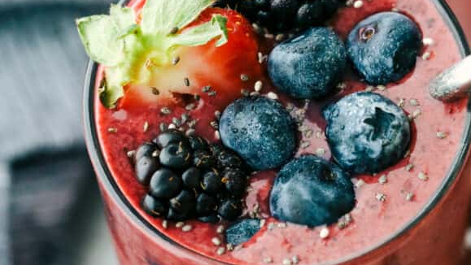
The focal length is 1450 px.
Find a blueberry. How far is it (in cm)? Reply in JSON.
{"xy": [367, 132], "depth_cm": 26.7}
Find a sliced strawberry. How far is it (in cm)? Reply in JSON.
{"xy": [206, 67], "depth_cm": 27.3}
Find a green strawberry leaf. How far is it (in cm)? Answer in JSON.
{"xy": [149, 36], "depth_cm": 26.8}
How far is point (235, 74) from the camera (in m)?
0.276
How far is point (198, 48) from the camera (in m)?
0.271
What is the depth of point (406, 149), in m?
0.273
